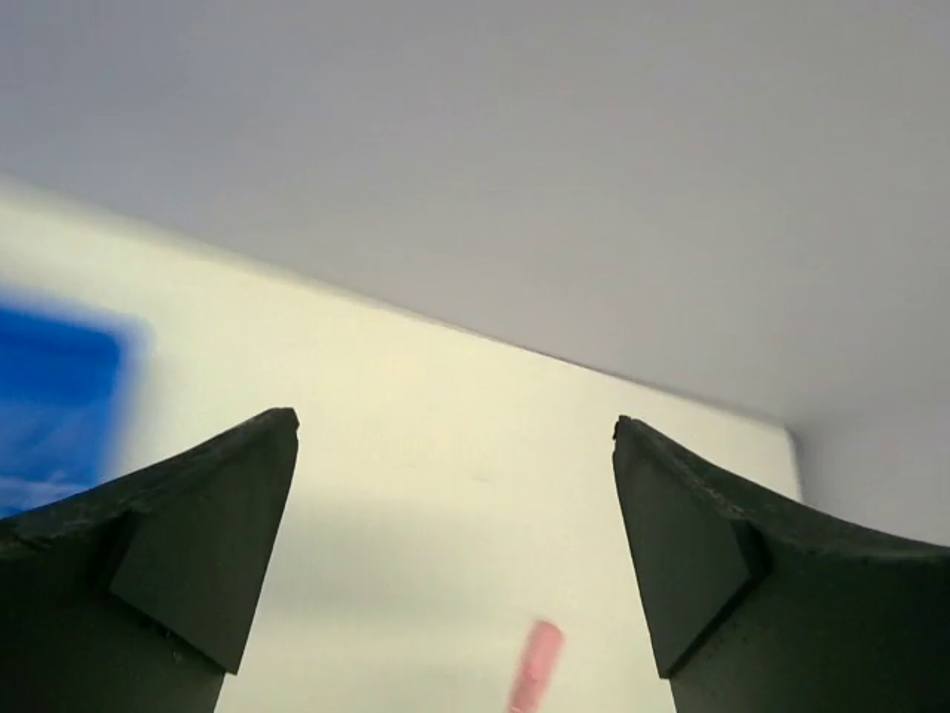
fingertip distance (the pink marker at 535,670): 447mm
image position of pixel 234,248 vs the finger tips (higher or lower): higher
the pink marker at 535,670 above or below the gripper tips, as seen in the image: below
